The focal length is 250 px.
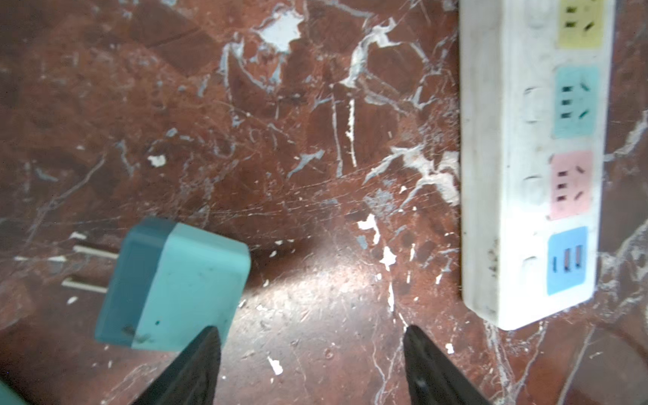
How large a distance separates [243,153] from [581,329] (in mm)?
302

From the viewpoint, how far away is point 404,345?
9.7cm

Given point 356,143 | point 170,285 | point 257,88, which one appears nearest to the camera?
point 170,285

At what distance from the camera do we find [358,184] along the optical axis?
0.457 feet

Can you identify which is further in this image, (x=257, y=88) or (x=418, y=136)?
(x=418, y=136)

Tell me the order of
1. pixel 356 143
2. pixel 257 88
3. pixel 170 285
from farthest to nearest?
1. pixel 356 143
2. pixel 257 88
3. pixel 170 285

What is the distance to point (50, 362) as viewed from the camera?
0.103 metres

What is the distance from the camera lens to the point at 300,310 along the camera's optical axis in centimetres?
13.8

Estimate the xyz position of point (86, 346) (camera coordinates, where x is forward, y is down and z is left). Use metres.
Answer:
(0.107, 0.059, 0.103)

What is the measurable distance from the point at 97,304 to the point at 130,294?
3.6cm

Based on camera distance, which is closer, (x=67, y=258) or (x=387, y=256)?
(x=67, y=258)

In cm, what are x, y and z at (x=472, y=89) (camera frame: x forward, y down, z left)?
(14.3, -5.9, -8.2)

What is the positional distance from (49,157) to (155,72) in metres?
0.051

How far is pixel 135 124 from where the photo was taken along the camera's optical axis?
0.334 ft

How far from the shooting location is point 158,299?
9.1 centimetres

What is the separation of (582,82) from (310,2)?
0.151 m

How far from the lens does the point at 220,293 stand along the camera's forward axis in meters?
0.099

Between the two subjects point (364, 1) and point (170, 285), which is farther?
point (364, 1)

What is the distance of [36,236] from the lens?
0.096 metres

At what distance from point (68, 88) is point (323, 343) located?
0.161m

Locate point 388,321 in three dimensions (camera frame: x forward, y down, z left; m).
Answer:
(0.158, 0.067, -0.039)

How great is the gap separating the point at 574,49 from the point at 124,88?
0.714 ft

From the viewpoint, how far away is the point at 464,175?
0.517 ft
